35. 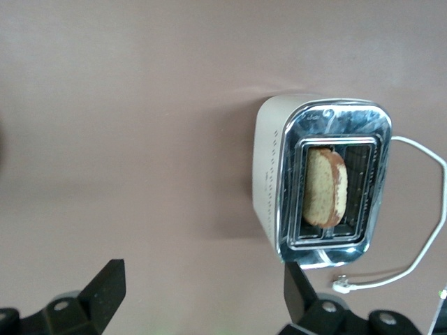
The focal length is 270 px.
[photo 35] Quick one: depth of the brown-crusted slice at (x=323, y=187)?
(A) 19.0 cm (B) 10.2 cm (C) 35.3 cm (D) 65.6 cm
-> (C)
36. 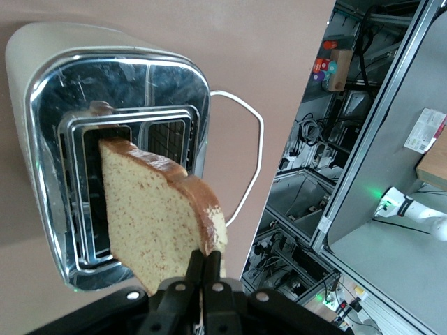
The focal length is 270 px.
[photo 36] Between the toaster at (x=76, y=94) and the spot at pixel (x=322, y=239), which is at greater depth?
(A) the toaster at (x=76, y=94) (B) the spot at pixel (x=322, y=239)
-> (B)
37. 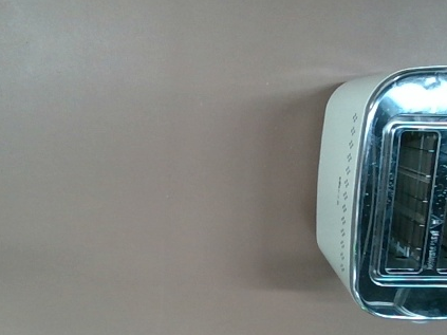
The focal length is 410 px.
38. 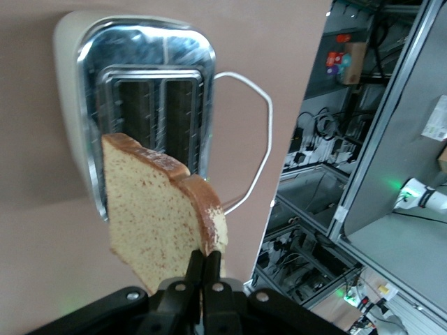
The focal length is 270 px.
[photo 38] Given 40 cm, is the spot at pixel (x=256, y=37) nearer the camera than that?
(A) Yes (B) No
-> (B)
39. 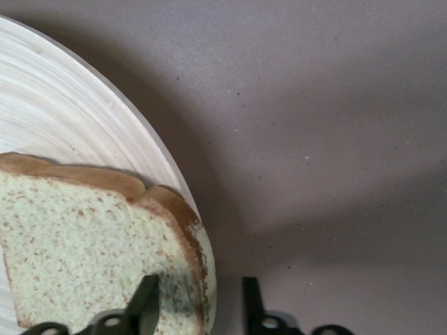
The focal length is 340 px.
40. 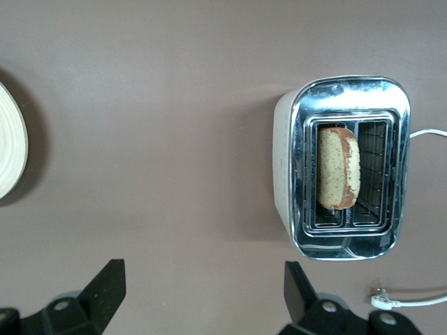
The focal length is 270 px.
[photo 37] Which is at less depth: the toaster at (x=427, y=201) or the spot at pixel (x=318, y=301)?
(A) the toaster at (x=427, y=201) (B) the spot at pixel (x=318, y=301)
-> (A)
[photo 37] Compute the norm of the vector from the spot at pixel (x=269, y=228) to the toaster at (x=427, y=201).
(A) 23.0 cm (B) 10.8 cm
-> (A)
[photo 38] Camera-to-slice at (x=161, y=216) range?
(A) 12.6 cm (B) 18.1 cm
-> (B)
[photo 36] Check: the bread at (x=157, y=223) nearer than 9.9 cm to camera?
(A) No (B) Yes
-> (A)
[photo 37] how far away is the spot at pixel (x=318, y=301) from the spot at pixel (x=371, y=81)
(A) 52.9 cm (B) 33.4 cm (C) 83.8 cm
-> (B)
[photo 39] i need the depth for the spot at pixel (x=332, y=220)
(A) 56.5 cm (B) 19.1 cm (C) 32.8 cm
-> (B)
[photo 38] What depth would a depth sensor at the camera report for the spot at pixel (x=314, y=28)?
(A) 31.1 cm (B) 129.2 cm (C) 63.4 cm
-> (C)
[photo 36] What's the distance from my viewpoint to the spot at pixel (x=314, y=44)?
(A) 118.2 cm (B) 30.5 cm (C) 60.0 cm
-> (C)
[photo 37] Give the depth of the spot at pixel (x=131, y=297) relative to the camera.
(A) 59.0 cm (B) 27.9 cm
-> (A)
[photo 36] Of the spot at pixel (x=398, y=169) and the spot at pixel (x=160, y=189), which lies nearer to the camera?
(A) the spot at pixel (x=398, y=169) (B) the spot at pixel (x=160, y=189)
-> (B)
